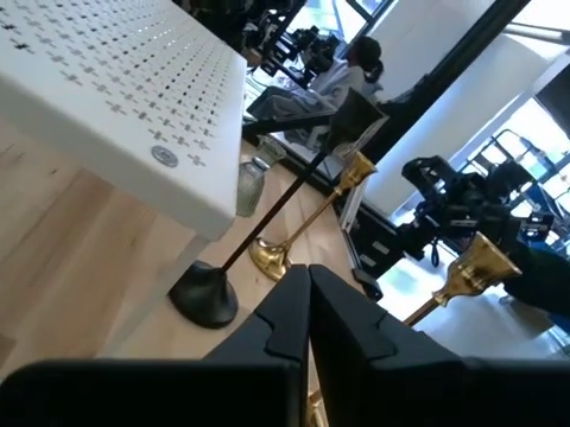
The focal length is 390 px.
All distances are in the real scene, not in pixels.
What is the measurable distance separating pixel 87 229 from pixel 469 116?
14.425 feet

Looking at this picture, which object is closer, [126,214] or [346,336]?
[346,336]

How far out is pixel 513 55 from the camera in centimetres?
384.4

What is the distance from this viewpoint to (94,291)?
0.900ft

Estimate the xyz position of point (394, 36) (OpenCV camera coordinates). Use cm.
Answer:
(102.3, -165.7, 361.6)

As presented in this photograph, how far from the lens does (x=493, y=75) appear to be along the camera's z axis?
12.839 feet

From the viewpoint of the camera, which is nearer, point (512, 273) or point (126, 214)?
point (512, 273)

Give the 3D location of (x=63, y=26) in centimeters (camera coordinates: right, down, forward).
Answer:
(-9.6, -8.1, 16.2)

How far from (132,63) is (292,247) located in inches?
15.95

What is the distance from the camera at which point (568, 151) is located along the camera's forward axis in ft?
12.829

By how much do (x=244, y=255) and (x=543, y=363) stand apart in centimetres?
42.6

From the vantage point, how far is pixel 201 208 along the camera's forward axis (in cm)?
13.1

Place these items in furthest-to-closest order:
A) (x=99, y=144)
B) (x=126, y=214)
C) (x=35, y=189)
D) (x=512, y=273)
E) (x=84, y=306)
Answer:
(x=126, y=214), (x=35, y=189), (x=84, y=306), (x=512, y=273), (x=99, y=144)

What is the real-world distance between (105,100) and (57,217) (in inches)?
8.14

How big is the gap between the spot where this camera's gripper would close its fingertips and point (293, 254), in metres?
0.437

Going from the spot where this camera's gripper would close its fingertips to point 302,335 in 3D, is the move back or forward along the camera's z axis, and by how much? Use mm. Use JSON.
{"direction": "back", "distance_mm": 44}

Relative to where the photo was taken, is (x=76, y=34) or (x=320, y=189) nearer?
(x=76, y=34)

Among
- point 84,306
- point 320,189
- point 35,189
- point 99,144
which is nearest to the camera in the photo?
point 99,144

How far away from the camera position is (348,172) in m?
0.417

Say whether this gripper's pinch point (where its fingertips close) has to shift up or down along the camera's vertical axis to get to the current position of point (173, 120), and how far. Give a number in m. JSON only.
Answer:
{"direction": "up", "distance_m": 0.060}

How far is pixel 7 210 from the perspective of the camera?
274 millimetres

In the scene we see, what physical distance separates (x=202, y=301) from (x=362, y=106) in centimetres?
20.3

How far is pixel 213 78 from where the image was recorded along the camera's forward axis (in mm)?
266

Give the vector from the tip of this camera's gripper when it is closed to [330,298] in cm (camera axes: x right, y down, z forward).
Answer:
(0.3, -0.2, -2.7)

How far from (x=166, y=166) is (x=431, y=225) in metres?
0.928

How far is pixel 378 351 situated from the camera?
0.060m

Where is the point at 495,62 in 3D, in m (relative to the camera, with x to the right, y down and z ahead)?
(2.107, -1.514, 3.887)
